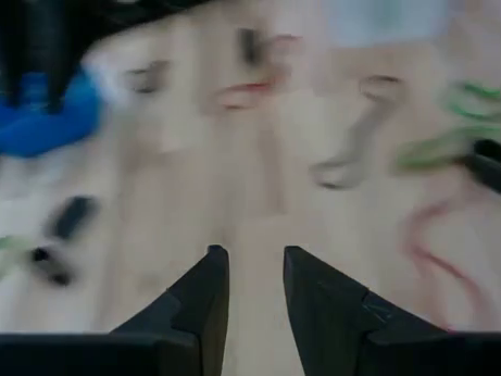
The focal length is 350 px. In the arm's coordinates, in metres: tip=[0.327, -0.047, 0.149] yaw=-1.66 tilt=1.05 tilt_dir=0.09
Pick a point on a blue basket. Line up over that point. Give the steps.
Blue basket: pixel (20, 130)
Going straight down, the gripper lands at: (312, 374)
Error right in the picture ≈ -0.310 m
Error up in the picture ≈ 0.286 m
Picture right, in the arm's axes = (cos(yaw), sin(yaw)) = (cos(-1.66), sin(-1.66)) = (-0.089, -0.996)
Picture up, in the arm's axes = (-sin(yaw), cos(yaw)) = (0.996, -0.089)
Move = error right × picture right + error up × picture up = -0.310 × (-0.089, -0.996) + 0.286 × (0.996, -0.089) = (0.312, 0.283) m
Target = tip + move = (0.327, -0.047) + (0.312, 0.283) = (0.639, 0.236) m
Length of the move = √(0.312² + 0.283²) = 0.421 m
Lined up before moving (within 0.02 m)? 0.421 ≥ 0.02, so no
